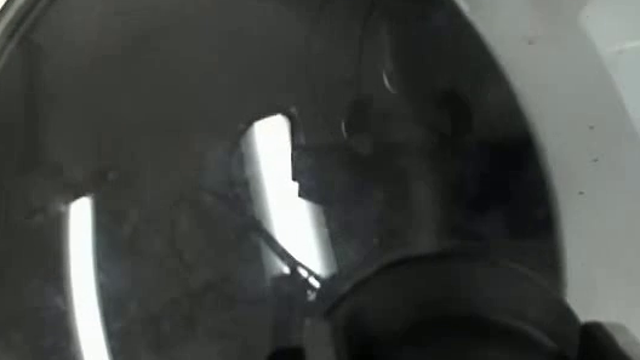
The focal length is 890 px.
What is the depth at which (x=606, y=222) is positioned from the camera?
1.107 feet

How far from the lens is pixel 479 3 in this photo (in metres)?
0.323

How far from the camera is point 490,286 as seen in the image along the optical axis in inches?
6.47

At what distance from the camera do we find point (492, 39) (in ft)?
1.069

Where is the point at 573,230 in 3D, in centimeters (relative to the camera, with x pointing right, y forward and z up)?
(9.6, 33.9, -2.0)

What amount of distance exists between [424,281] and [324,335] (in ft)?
0.075

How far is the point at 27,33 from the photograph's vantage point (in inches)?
8.18

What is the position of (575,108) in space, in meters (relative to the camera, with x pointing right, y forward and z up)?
(0.092, 0.328, 0.025)

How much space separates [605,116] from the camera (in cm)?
32.9

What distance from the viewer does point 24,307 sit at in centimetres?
21.4

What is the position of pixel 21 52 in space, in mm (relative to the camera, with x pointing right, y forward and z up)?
(-69, 208, 29)

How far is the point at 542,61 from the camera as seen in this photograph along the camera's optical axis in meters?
0.325

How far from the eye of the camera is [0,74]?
0.208 metres
